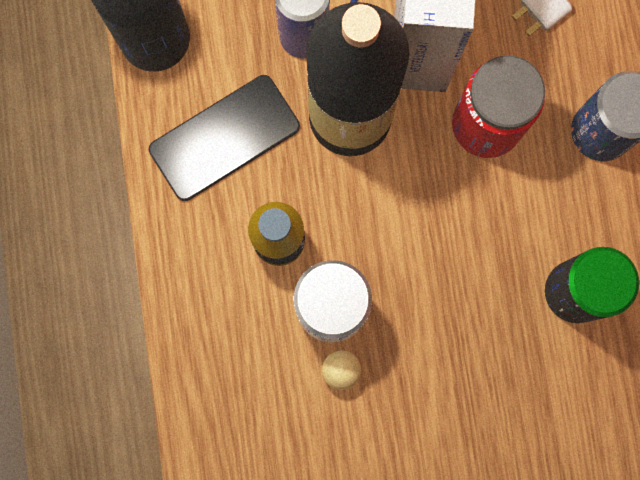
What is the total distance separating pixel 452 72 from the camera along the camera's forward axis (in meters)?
1.123

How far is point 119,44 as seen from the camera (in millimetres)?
1137

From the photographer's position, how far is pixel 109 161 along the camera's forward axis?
184.5 cm

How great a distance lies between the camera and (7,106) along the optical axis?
1856 millimetres

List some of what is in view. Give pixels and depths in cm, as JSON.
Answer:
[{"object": "can", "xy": [592, 285], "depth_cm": 105.3}]

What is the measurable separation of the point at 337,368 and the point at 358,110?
0.276 metres

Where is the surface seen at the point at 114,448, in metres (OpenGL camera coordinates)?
(-0.324, -0.329, -1.788)

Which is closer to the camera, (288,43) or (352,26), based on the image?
(352,26)

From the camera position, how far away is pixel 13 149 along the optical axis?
1.847 m

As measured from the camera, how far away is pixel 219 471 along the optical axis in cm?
115.1

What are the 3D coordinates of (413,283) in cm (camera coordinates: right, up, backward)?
(9.7, -4.5, -117.5)

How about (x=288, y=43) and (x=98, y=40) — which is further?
(x=98, y=40)

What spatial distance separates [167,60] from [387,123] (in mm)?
245

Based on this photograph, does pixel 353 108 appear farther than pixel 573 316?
No

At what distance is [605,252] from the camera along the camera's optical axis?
41.59 inches

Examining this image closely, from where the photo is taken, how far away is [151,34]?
1.084 m

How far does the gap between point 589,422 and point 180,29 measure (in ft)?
1.891

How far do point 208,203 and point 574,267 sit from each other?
38.2cm
